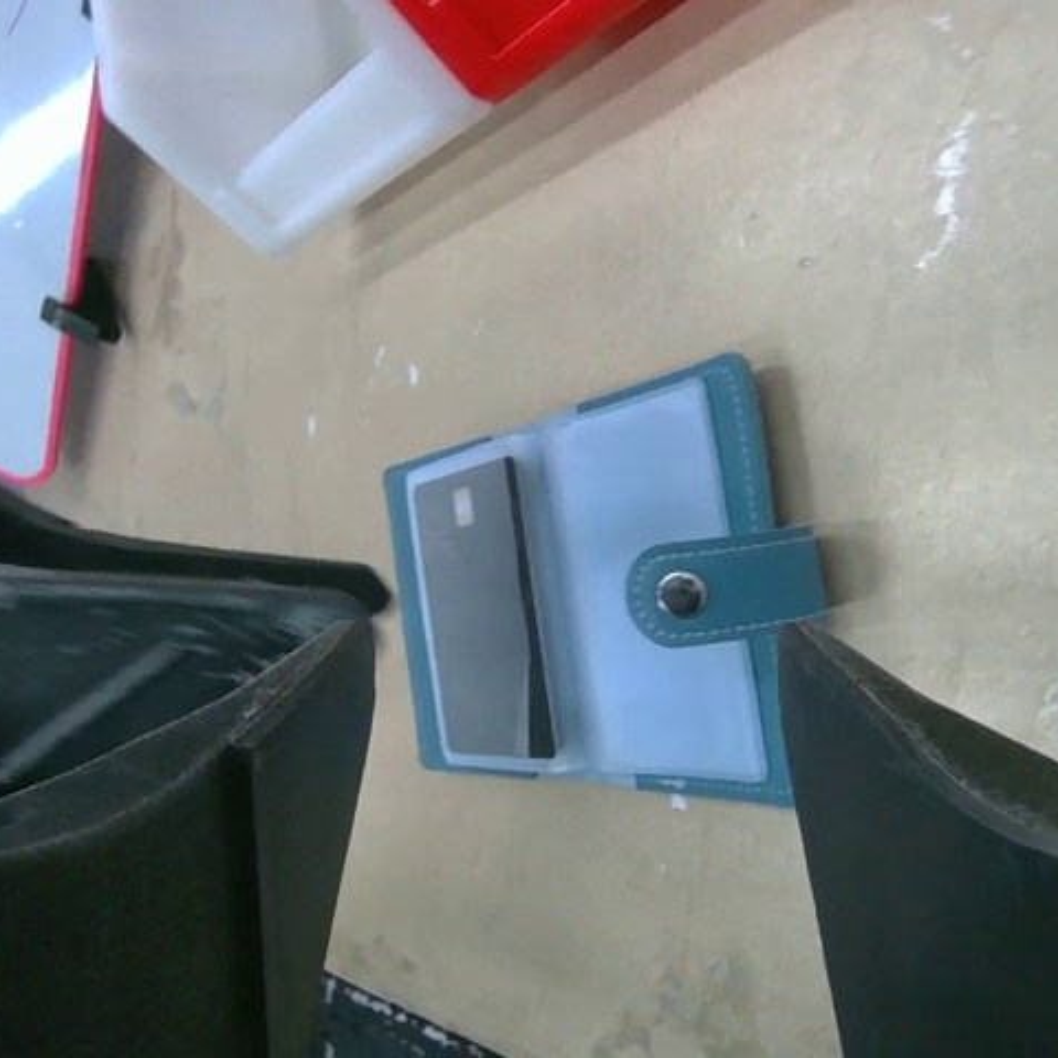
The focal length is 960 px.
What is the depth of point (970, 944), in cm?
7.8
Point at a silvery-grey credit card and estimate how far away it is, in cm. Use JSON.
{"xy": [466, 505], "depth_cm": 28.7}
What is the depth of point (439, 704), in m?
0.310
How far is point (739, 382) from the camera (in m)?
0.215
